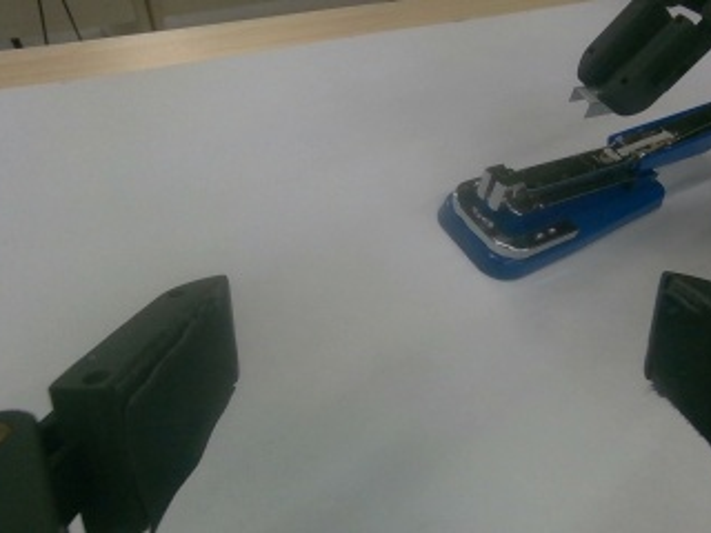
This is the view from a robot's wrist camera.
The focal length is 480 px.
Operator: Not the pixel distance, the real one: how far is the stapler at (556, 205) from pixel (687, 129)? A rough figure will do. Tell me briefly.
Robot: Roughly 11 centimetres.
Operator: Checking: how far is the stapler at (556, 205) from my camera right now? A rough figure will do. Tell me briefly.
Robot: Looks like 23 centimetres.
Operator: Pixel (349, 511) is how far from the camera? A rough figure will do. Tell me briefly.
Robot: The depth is 16 centimetres.
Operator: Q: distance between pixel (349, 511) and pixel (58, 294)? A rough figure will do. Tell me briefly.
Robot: Approximately 15 centimetres.
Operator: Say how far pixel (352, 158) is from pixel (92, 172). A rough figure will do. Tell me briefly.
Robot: 14 centimetres or so.
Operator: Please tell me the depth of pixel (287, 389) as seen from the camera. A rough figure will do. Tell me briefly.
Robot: Around 18 centimetres.
